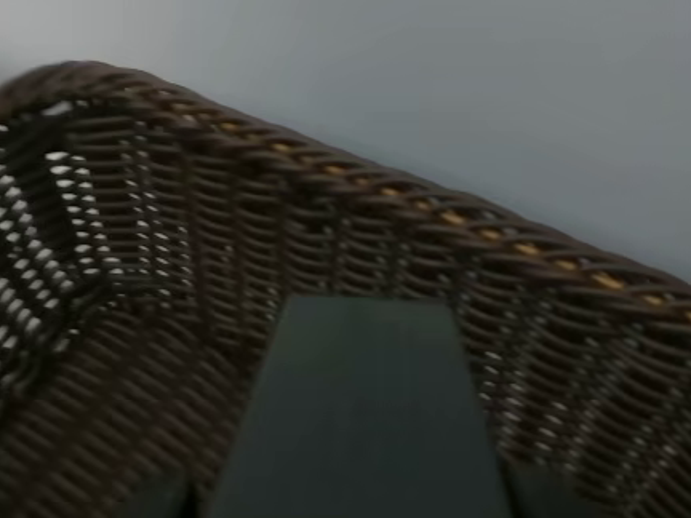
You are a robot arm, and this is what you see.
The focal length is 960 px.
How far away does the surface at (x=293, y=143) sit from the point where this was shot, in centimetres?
around 32.9cm
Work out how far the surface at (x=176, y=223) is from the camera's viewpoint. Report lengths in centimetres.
around 37.8cm
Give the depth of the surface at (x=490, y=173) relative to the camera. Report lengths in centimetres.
around 38.0cm
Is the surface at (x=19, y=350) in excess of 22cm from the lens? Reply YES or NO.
YES
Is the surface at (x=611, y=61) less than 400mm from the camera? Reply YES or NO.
YES
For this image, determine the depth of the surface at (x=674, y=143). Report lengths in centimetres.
around 32.8cm
